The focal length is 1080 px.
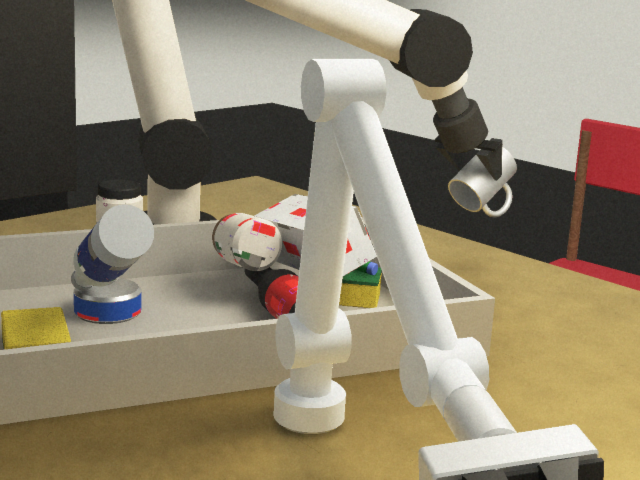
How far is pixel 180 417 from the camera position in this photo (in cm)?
111.8

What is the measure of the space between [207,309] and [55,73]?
0.423m

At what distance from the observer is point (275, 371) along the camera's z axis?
3.923 ft

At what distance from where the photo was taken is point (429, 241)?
176.7 centimetres

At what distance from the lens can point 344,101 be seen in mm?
965

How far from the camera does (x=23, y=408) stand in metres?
1.086

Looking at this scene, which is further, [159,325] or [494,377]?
[159,325]

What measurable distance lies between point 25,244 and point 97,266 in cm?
28.1

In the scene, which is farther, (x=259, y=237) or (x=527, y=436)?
(x=259, y=237)

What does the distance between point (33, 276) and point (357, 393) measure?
20.22 inches

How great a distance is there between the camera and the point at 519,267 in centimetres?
165.9

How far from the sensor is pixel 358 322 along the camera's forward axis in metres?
1.222

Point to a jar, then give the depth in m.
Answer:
[247,241], 1.391 m

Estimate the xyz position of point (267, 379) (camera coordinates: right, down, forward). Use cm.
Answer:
(-5.8, 15.5, 119.5)

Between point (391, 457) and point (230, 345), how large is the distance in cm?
22.1

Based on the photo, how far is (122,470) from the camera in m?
1.008

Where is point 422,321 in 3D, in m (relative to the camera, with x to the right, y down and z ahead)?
(0.091, 0.072, 0.955)

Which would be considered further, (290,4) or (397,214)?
(290,4)

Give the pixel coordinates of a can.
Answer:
[109, 302]
